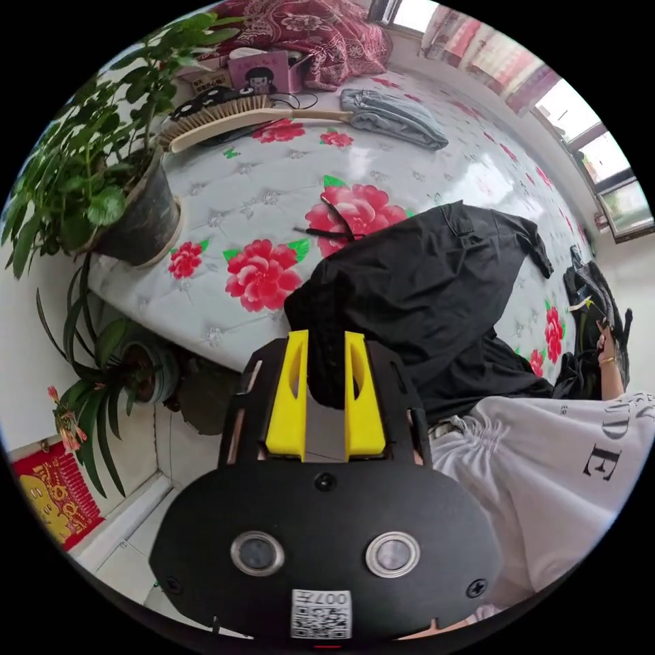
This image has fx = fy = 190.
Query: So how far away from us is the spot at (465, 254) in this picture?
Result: Roughly 30.6 cm.
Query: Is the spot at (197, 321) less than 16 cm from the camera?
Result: nope
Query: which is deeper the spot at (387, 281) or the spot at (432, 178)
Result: I'd go with the spot at (432, 178).
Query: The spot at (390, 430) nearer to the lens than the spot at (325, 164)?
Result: yep
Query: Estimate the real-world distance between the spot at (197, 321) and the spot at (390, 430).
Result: I get 32.4 cm.
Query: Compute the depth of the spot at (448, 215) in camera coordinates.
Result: I'd estimate 31.1 cm.
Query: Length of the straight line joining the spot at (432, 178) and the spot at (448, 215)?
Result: About 13.4 cm, straight-line.
